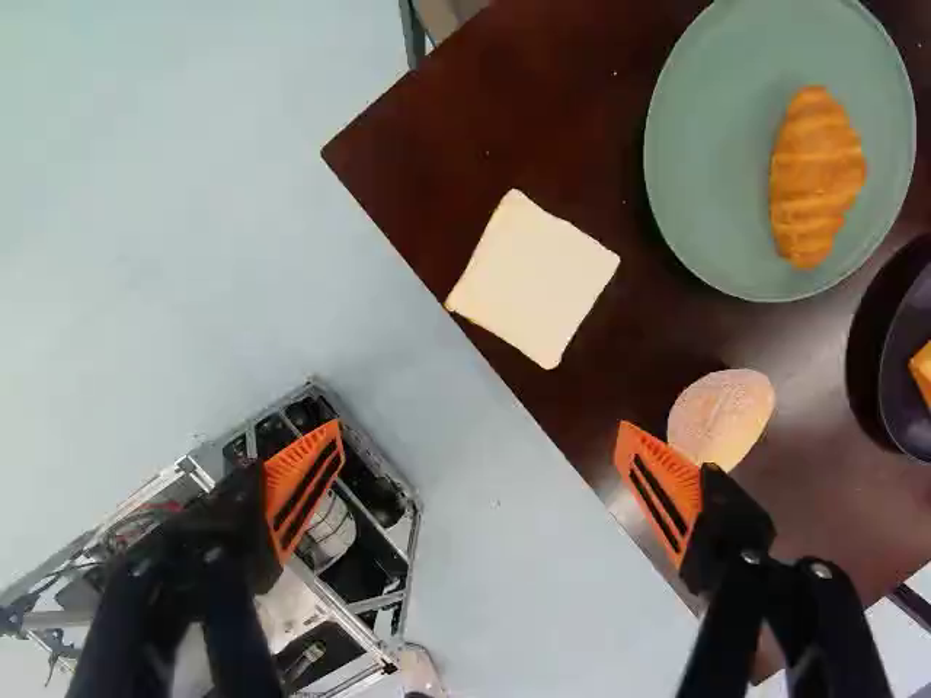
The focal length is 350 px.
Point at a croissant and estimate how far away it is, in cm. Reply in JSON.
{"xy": [816, 175], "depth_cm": 26.1}
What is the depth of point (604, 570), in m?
1.30
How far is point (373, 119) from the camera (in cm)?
27.6
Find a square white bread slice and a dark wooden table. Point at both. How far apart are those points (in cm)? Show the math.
Square white bread slice: pixel (536, 278), depth ≈ 29.0 cm
Dark wooden table: pixel (435, 160), depth ≈ 28.7 cm
Difference in the image plane ≈ 12.9 cm
Depth difference = 29.0 − 28.7 = 0.3 cm
Straight-line distance = √(difference in the image plane² + depth difference²) = √(12.9² + 0.3²) = 12.9 cm
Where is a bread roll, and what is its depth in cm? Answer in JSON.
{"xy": [725, 418], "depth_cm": 28.9}
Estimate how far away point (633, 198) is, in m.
0.30
